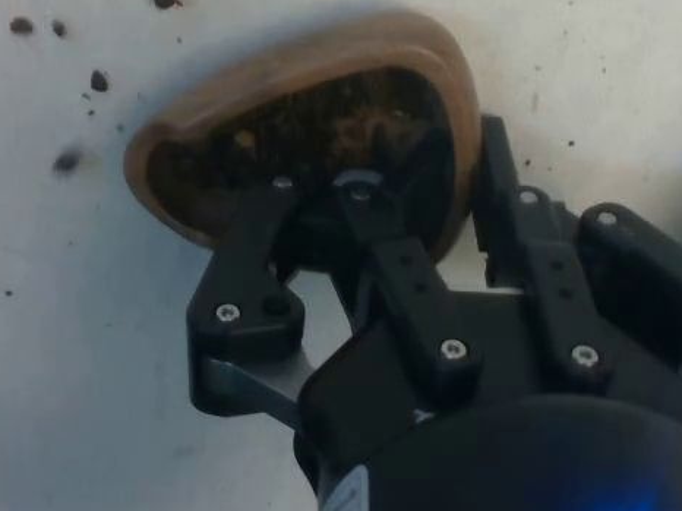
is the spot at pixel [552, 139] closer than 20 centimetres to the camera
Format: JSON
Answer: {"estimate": false}
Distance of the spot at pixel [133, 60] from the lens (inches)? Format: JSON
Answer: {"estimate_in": 9.8}
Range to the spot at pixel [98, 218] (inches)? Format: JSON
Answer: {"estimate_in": 11.0}
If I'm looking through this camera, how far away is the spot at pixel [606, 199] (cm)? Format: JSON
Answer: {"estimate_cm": 27.3}
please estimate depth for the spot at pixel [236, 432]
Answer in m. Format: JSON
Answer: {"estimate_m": 0.331}
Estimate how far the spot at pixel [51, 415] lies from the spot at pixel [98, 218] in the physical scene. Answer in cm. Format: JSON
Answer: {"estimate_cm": 9.0}
